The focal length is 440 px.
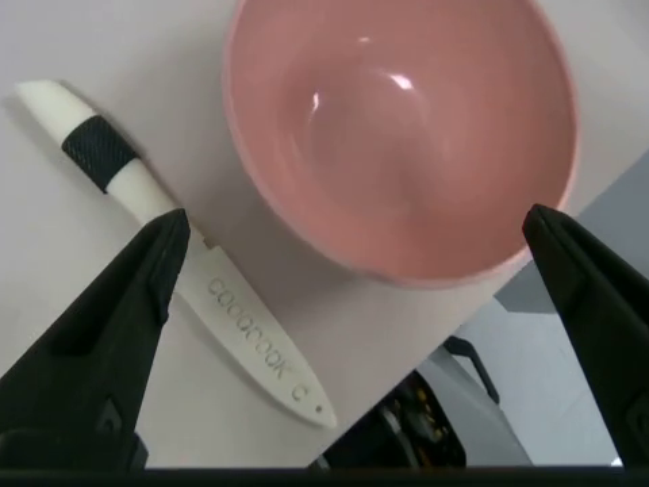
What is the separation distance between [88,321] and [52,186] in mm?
154

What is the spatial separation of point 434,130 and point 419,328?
0.109 m

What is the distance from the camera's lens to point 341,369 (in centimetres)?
23.1

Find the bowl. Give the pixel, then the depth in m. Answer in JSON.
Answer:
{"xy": [404, 129], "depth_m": 0.246}

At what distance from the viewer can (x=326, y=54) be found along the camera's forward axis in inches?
8.98

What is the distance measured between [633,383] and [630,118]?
29.0 cm

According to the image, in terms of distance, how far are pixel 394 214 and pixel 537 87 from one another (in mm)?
88

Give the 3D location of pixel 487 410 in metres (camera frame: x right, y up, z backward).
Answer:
(0.327, -0.336, -0.886)

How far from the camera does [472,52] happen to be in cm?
21.9

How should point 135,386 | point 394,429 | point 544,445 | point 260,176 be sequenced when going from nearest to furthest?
1. point 135,386
2. point 260,176
3. point 394,429
4. point 544,445

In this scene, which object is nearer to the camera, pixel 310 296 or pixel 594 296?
pixel 594 296

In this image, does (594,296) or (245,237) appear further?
(245,237)

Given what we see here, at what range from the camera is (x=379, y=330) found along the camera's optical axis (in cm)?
23.9

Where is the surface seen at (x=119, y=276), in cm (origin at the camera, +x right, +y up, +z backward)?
(-4.5, -0.7, -9.8)

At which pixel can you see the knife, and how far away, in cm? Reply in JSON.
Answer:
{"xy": [227, 300], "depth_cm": 21.2}

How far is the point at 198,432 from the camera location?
0.210 m

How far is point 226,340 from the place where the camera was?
0.211m

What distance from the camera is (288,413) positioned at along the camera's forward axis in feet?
0.725

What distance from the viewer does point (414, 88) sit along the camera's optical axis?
9.55 inches
